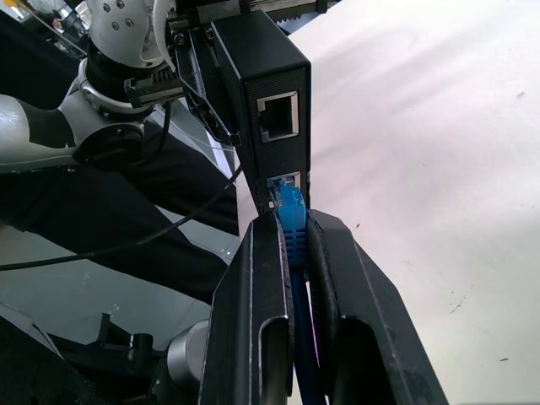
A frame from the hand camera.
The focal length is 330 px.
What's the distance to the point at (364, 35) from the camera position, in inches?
14.7 inches
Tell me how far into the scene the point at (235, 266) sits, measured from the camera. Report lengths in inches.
2.7 inches
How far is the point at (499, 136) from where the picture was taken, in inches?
8.9 inches
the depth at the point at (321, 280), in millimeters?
67 millimeters
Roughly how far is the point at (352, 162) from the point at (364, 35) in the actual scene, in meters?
0.182 meters
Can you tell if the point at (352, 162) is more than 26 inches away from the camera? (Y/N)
N
